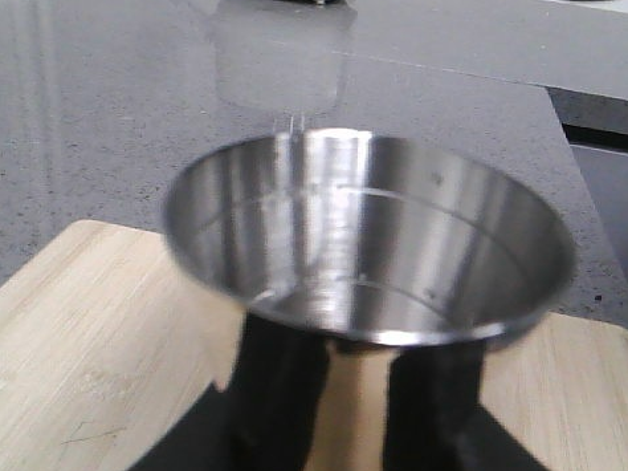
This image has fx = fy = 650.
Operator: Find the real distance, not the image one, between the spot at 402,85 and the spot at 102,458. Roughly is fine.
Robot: Estimated: 0.52 m.
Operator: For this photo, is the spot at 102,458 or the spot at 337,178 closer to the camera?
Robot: Should be the spot at 337,178.
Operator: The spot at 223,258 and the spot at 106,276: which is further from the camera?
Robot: The spot at 106,276 is further.
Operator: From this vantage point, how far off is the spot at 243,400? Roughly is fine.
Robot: Roughly 0.07 m.
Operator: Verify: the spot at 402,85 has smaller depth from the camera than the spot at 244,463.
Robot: No.
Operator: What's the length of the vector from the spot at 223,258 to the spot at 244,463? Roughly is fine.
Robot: It's about 0.03 m.
